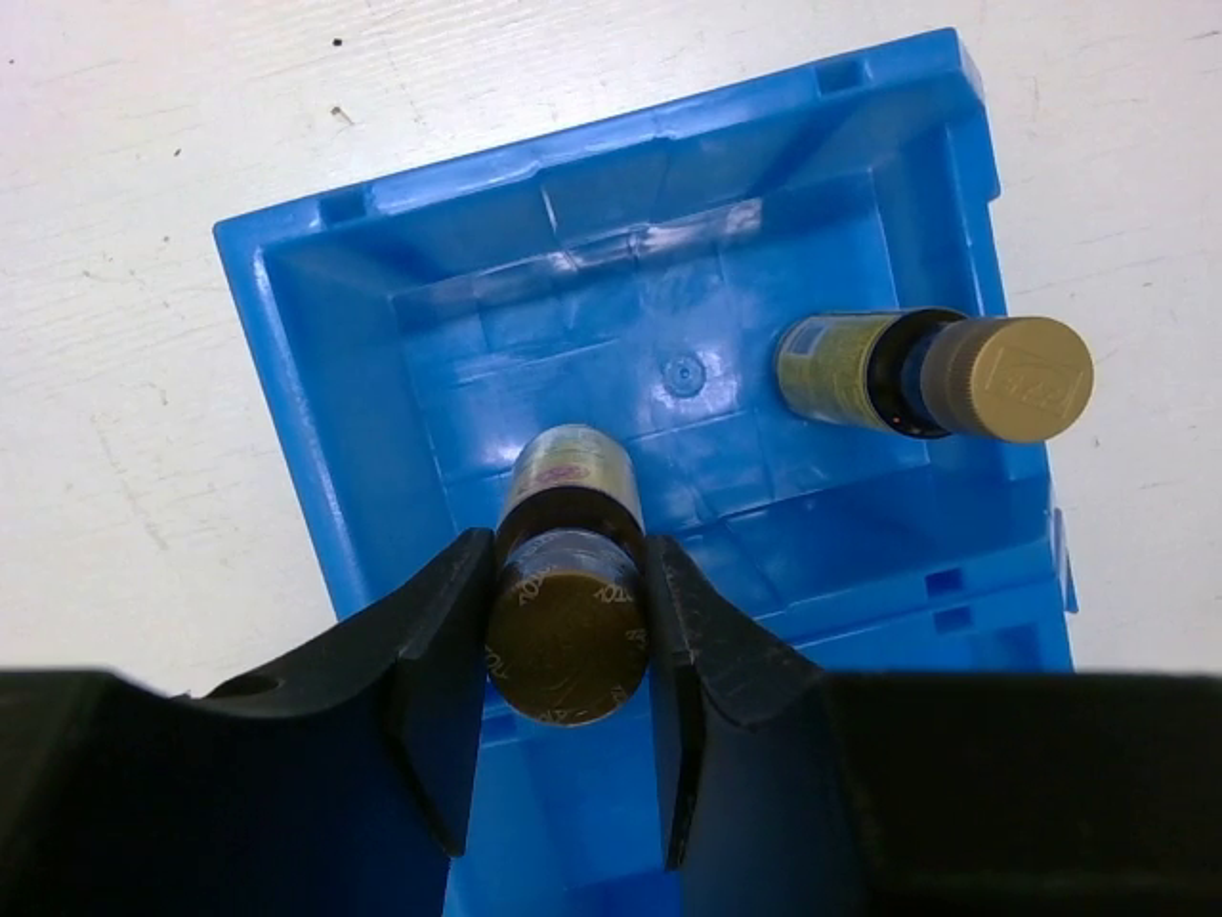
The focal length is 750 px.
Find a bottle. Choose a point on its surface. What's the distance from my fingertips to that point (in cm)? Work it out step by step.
Where the fingertips would meet: at (569, 550), depth: about 14.9 cm
Bottle: at (927, 373), depth: about 18.1 cm
Ahead = object depth - fingertip depth = 18.1 - 14.9 = 3.2 cm
Right of the fingertips: about 8.5 cm
Down from the fingertips: about -3.9 cm
Straight-line distance = sqrt(ahead^2 + right^2 + down^2) = sqrt(3.2^2 + 8.5^2 + (-3.9)^2) = 9.9 cm
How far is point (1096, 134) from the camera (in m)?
0.301
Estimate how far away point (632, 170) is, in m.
0.217
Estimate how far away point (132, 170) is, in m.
0.304
